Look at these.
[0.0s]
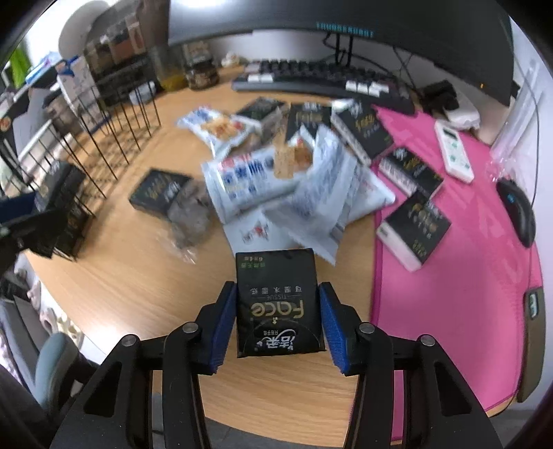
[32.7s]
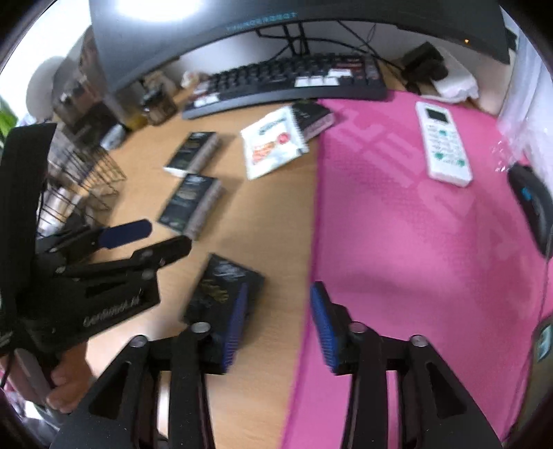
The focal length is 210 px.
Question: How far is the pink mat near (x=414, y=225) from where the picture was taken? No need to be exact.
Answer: 14 cm.

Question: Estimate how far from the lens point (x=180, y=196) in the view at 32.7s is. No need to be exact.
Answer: 19 cm.

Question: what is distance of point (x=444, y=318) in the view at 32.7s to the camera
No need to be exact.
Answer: 11 cm.

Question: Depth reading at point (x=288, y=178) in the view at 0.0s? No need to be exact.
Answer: 18 cm.

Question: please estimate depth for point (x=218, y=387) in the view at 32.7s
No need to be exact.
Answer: 13 cm.

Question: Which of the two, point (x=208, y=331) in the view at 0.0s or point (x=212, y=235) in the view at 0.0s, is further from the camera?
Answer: Point (x=212, y=235) in the view at 0.0s.

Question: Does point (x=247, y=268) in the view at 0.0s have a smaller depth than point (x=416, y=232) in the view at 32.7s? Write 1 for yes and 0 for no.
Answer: 1

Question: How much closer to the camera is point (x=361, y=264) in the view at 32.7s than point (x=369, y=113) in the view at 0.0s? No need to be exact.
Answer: 4 cm.

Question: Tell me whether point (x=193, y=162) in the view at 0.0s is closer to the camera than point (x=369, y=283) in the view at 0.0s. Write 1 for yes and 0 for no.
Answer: 0

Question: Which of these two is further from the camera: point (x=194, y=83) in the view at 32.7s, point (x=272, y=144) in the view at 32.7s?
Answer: Point (x=194, y=83) in the view at 32.7s.

